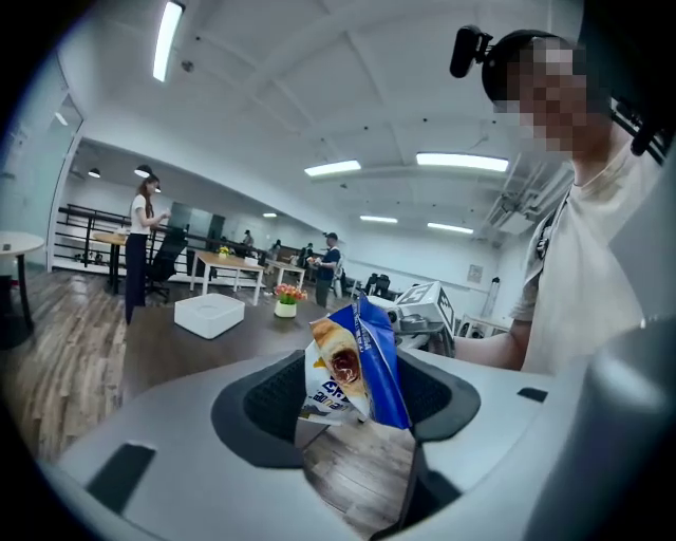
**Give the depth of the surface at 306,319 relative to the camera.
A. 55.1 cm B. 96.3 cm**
B

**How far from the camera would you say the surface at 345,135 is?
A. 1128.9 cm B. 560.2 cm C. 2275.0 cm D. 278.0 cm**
D

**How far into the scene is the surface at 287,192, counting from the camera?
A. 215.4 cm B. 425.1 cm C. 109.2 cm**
B

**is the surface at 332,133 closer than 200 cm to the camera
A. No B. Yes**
A

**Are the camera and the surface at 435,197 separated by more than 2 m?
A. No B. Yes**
B

